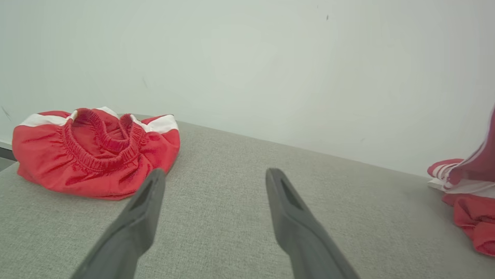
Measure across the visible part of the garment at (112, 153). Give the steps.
Physical size: about 18.3 cm
Opposite edges: (12, 142), (174, 161)
Size in the image = sqrt((174 - 12)^2 + (161 - 142)^2) = 163 px
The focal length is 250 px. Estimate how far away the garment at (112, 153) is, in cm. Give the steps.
Depth = focal length * physical size / size in the image = 250 * 18.3 / 163 = 28.1 cm
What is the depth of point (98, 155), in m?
0.286
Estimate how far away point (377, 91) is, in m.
0.570
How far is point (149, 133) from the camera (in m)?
0.346
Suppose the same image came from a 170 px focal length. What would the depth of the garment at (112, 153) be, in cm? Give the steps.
Depth = focal length * physical size / size in the image = 170 * 18.3 / 163 = 19.1 cm
